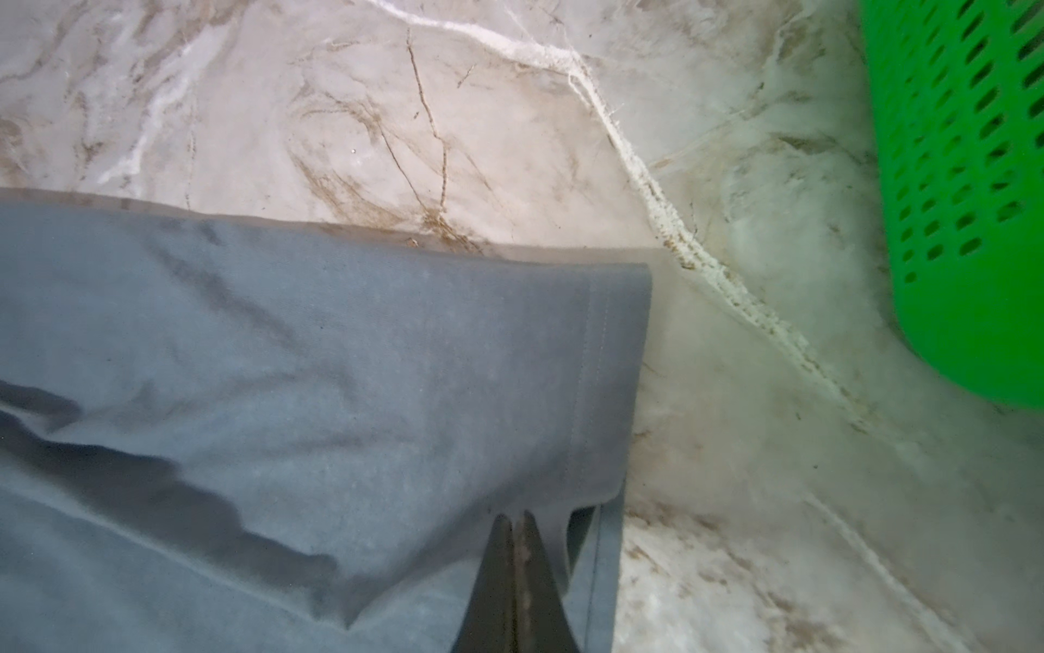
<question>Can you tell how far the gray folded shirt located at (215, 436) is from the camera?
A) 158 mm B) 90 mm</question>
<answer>A</answer>
